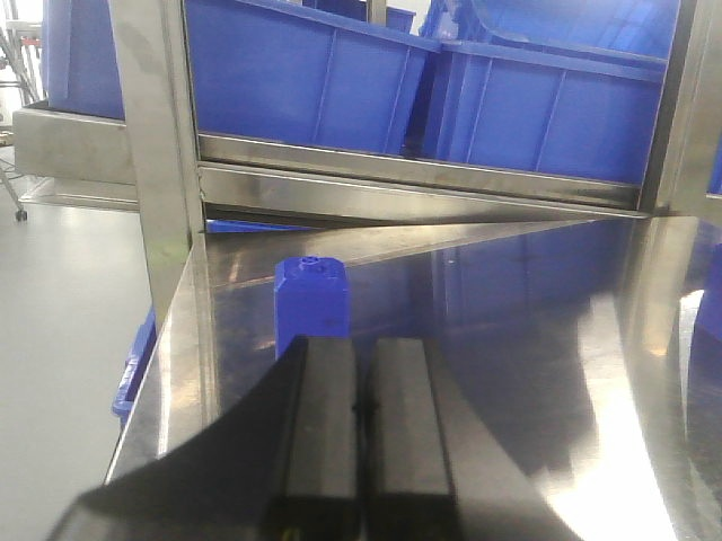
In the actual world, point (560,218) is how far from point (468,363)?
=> Approx. 15.1in.
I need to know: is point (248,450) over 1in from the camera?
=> Yes.
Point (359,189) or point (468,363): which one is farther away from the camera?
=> Point (359,189).
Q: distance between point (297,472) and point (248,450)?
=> Approx. 0.3in.
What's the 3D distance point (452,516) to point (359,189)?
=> Approx. 23.3in.
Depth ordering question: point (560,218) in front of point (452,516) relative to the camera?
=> No.
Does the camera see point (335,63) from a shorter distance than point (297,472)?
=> No.
